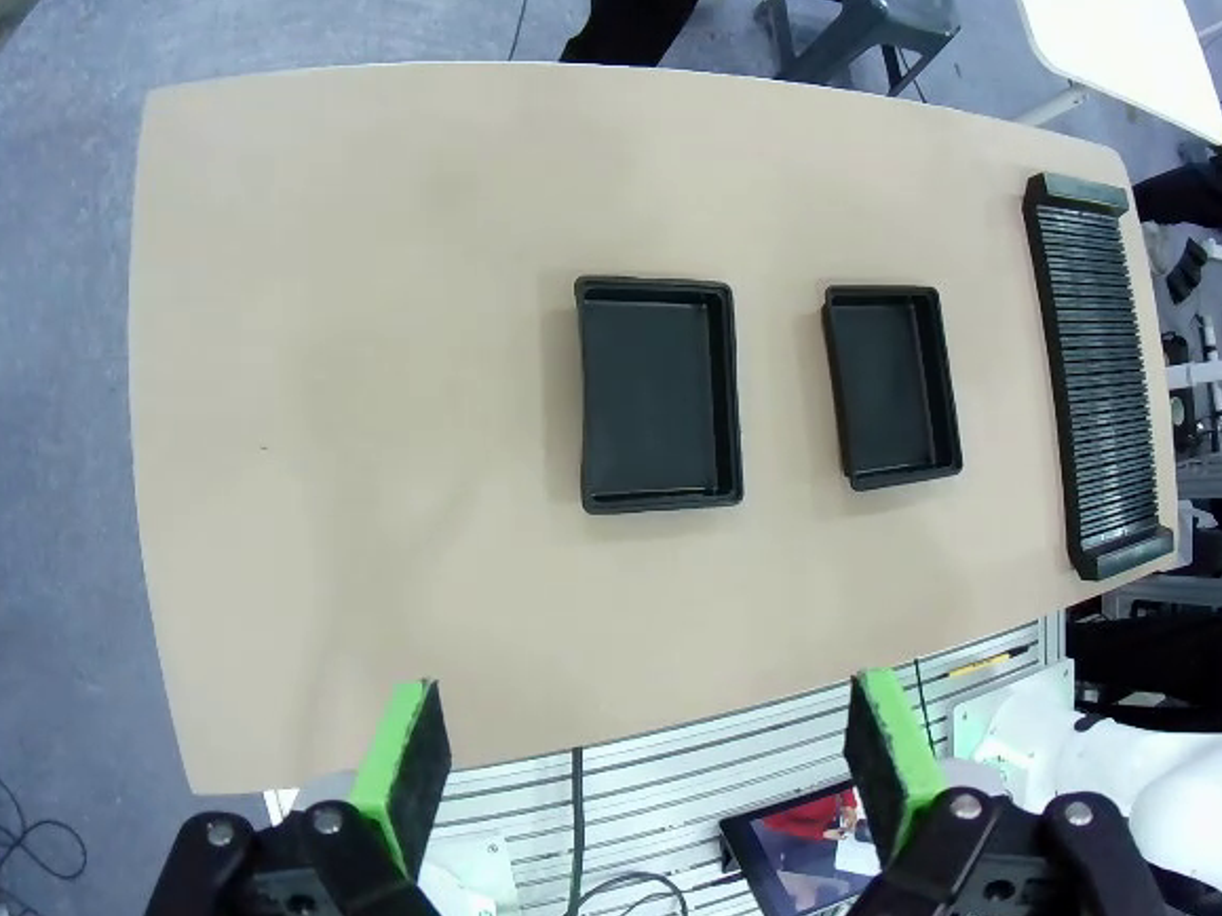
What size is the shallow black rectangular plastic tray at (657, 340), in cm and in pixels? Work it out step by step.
Real size ≈ 18.8 cm
Edge pixels: (655, 281), (662, 507)
Size in the image = sqrt((662 - 655)^2 + (507 - 281)^2) = 226 px
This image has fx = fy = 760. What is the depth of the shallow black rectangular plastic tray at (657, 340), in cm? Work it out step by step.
Distance from the camera = focal length * real size / size in the image = 760 * 18.8 / 226 = 63.2 cm
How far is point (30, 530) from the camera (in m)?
1.136
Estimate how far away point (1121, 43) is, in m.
0.934
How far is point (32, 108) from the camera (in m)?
1.117
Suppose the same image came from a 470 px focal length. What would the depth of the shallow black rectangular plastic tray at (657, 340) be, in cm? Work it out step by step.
Distance from the camera = focal length * real size / size in the image = 470 * 18.8 / 226 = 39.1 cm
